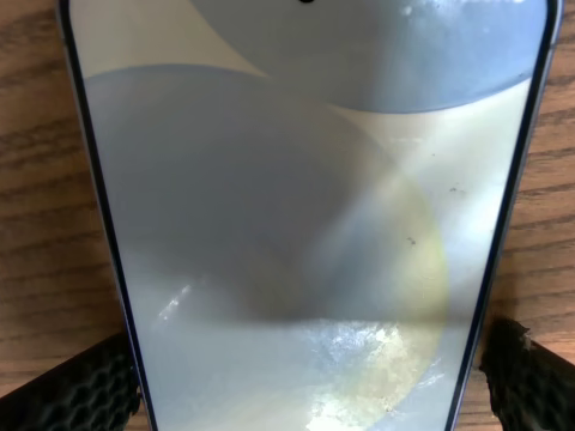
Query: sideways and vertical correction to aim the gripper at the phone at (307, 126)?
Result: right: 2 mm / up: 57 mm
Query: If I'm looking through this camera, how far away is the phone?
Result: 65 mm
